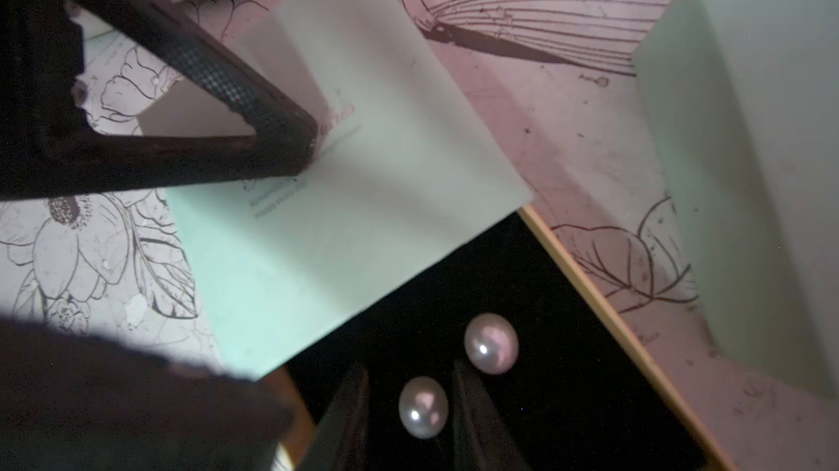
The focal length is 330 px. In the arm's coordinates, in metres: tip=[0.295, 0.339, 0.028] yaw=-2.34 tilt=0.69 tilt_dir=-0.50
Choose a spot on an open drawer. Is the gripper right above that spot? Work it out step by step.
Open drawer: at (574, 294)
Spot straight below the gripper: (412, 382)
Gap right in the image ~ 0.045 m
Gap up in the image ~ 0.024 m
Image right, in the arm's axes = (cos(yaw), sin(yaw)) = (cos(-2.34), sin(-2.34)) = (-0.696, -0.718)
Image up, in the arm's axes = (-sin(yaw), cos(yaw)) = (0.718, -0.696)
Move = gap right * image right + gap up * image up = 0.045 * (-0.696, -0.718) + 0.024 * (0.718, -0.696) = (-0.014, -0.049) m
New position = tip + move = (0.295, 0.339) + (-0.014, -0.049) = (0.281, 0.290) m
Length of the move = sqrt((-0.014)**2 + (-0.049)**2) = 0.051 m
Lined up (within 0.02 m)? 0.051 >= 0.02, so no
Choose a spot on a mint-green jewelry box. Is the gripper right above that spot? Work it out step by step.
Mint-green jewelry box: at (355, 191)
Spot straight below the gripper: (412, 382)
Gap right in the image ~ -0.013 m
Gap up in the image ~ 0.049 m
Image right, in the arm's axes = (cos(yaw), sin(yaw)) = (cos(-2.34), sin(-2.34)) = (-0.696, -0.718)
Image up, in the arm's axes = (-sin(yaw), cos(yaw)) = (0.718, -0.696)
Move = gap right * image right + gap up * image up = -0.013 * (-0.696, -0.718) + 0.049 * (0.718, -0.696) = (0.044, -0.025) m
New position = tip + move = (0.295, 0.339) + (0.044, -0.025) = (0.339, 0.314) m
Length of the move = sqrt(0.044**2 + (-0.025)**2) = 0.051 m
Lined up (within 0.02 m)? 0.051 >= 0.02, so no
